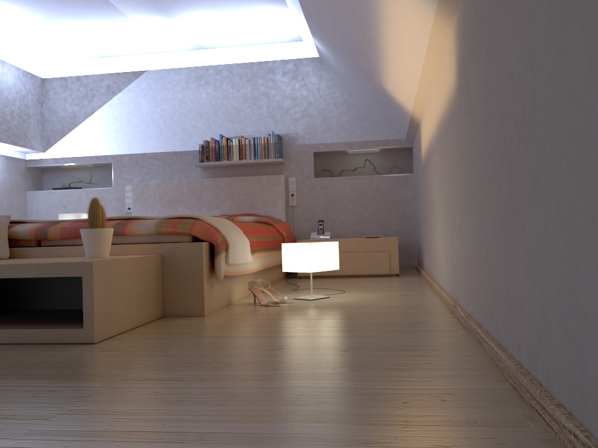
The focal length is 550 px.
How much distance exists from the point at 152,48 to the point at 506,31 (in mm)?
5062

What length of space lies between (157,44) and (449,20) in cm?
407

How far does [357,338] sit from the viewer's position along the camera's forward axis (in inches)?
77.3

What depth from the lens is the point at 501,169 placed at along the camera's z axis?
146 centimetres

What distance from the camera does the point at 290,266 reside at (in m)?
3.17

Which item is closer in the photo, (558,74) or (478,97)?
(558,74)

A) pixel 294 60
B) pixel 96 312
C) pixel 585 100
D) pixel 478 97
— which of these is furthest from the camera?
pixel 294 60

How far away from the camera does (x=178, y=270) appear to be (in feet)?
8.74

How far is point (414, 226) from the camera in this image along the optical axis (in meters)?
5.46

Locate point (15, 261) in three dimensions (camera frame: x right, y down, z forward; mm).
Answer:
(-1236, 162, 2394)

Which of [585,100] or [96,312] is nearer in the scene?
[585,100]

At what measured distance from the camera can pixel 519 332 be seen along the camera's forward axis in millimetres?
1322

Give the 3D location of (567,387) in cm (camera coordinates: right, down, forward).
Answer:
(48, 29, 98)

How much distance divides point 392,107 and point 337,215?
1.32 m

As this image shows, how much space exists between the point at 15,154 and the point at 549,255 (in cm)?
609

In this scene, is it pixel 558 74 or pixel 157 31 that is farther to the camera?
pixel 157 31

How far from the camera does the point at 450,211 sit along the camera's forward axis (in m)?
2.60

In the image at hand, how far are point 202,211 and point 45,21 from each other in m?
2.26

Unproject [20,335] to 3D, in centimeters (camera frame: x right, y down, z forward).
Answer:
(-106, 42, 208)

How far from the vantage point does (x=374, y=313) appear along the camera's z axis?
8.38 ft

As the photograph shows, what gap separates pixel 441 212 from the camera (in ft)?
9.90

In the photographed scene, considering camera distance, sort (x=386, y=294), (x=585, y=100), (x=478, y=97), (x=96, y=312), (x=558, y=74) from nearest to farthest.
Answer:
1. (x=585, y=100)
2. (x=558, y=74)
3. (x=478, y=97)
4. (x=96, y=312)
5. (x=386, y=294)

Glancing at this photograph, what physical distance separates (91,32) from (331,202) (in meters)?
2.85
